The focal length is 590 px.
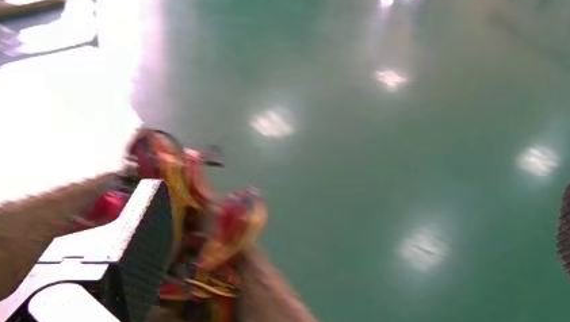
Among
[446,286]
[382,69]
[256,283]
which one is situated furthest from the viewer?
[382,69]

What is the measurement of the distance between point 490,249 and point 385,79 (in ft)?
3.51

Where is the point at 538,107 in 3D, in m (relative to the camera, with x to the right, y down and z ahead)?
(1.163, -0.246, 2.629)

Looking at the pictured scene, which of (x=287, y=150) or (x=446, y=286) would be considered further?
(x=287, y=150)

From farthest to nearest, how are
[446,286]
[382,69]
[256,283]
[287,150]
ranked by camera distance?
[382,69]
[287,150]
[446,286]
[256,283]

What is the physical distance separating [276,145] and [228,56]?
2.284 feet

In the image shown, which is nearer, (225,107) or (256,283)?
(256,283)

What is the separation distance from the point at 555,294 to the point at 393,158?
0.75 meters

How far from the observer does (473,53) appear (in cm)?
299.1

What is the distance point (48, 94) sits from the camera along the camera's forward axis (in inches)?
41.84

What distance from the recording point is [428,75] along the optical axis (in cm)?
276.3

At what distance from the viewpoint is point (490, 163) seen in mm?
2257

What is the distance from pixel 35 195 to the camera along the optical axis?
0.46 m

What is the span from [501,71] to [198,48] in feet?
4.87

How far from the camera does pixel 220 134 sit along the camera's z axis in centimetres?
221.8

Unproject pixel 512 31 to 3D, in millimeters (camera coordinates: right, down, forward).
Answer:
(1300, -739, 3281)

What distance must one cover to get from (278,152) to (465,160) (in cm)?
72.6

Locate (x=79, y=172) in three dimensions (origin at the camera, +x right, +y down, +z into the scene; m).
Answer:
(-0.306, 0.017, 0.909)

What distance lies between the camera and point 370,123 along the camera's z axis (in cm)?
238.7

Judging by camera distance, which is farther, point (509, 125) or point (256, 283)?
point (509, 125)

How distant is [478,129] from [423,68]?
505 millimetres

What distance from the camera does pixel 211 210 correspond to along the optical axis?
0.48m

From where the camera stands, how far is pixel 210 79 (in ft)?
8.32
